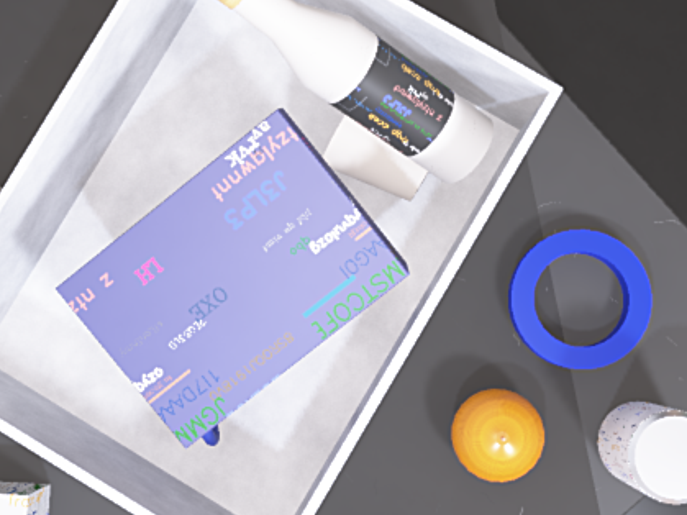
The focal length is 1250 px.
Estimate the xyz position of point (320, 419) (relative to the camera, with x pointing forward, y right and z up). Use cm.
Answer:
(102.2, -1.9, -13.1)

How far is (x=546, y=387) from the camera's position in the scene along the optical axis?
102.5cm

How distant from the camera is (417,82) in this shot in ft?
2.956

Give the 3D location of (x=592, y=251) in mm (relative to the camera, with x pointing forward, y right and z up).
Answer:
(1007, 199, 5)

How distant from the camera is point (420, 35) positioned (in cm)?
91.8

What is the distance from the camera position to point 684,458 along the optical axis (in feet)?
2.955

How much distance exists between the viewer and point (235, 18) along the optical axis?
1.043 metres

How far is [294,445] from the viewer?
1.021m

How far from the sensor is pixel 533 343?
39.48 inches

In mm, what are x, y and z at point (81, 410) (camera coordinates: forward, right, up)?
(1025, -215, -125)

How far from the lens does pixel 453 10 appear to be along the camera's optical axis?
1.044 m

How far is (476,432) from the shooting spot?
96.2 cm
